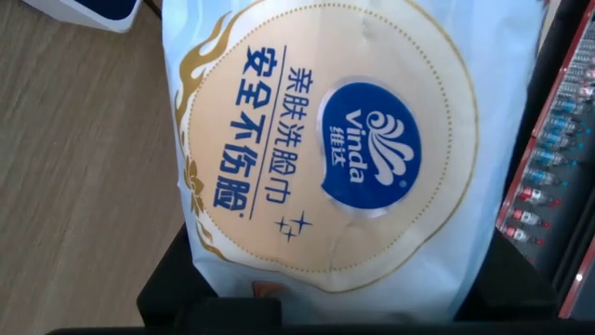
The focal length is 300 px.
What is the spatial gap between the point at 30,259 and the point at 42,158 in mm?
79

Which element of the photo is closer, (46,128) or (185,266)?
(185,266)

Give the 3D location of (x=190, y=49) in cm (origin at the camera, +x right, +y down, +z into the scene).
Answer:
(-2.3, -2.5, 6.5)

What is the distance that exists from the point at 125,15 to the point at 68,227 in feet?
0.569

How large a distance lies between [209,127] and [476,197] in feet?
0.185

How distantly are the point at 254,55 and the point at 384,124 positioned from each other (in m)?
0.029

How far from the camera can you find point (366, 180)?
0.198 ft

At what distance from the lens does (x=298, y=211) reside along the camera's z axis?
0.206 feet

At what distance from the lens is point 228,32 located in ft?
0.201

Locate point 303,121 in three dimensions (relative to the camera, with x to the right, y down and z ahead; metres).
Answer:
(0.001, -0.009, 0.061)

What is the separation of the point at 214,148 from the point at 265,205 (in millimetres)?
16

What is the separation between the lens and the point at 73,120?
210mm

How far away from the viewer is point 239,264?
0.220 ft

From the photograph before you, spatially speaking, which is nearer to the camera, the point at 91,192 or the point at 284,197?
the point at 284,197

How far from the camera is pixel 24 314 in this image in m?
0.233

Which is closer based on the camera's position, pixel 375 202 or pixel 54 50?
pixel 375 202

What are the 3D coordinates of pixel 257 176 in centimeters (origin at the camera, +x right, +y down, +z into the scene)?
(-0.8, 0.2, 6.3)

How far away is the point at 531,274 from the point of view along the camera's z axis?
0.237 feet

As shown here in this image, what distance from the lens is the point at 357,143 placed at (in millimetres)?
60

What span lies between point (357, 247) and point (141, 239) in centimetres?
30.5

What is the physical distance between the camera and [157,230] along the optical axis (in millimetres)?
322
